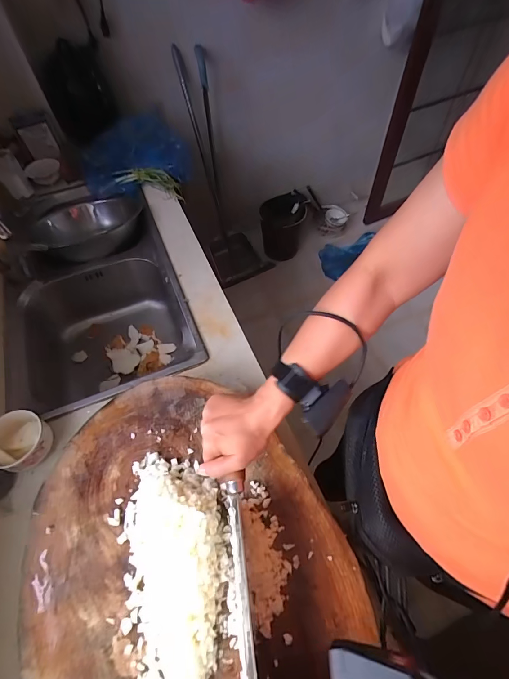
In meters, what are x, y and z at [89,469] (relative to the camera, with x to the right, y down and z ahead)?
(-0.248, 0.195, 0.505)

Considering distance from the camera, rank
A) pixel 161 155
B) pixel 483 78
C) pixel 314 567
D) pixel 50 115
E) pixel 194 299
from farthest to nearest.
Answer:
1. pixel 483 78
2. pixel 161 155
3. pixel 50 115
4. pixel 194 299
5. pixel 314 567

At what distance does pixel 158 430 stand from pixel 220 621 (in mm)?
258

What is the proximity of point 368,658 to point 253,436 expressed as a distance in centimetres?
21.6

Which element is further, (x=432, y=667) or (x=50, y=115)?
(x=50, y=115)

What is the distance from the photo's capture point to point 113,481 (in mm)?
494

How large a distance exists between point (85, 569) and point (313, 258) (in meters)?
1.754

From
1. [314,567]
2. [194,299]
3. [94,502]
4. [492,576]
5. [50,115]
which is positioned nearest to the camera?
[492,576]

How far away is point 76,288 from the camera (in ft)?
2.969

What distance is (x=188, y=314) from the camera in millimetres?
769

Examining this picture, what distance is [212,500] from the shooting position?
46.2 centimetres

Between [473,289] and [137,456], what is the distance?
481mm

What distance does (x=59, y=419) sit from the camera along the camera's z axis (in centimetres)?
64.5

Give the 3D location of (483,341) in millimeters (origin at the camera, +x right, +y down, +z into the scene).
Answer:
(160, 2, 236)

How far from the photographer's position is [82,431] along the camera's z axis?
54.2cm

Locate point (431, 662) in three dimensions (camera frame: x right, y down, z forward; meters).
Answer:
(0.266, 0.483, 0.505)

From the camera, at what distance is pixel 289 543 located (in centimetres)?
44.0

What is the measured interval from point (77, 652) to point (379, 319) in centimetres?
52.9

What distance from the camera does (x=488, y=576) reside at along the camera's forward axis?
331 mm

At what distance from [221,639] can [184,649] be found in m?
0.045

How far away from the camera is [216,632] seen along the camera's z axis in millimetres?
395

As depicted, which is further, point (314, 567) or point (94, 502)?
point (94, 502)

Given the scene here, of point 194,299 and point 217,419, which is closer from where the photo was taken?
point 217,419
